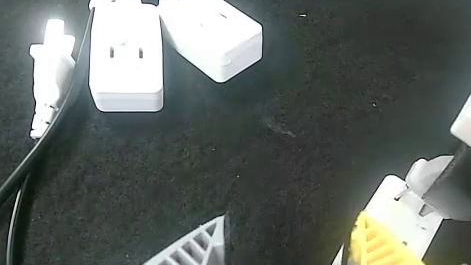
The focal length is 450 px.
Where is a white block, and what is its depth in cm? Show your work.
Position in the image: (213, 21)
Endpoints: (187, 59), (229, 3)
Span in the image = √((229 − 187)² + (59 − 3)²) = 70 px
Real span ≈ 3.6 cm
Depth = focal length × real span ÷ span in the image = 450 × 3.6 ÷ 70 = 23.1 cm
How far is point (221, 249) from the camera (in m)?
0.121
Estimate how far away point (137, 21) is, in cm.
21.9
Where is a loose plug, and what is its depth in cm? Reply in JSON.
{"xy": [49, 64], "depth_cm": 20.2}
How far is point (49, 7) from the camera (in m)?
0.241
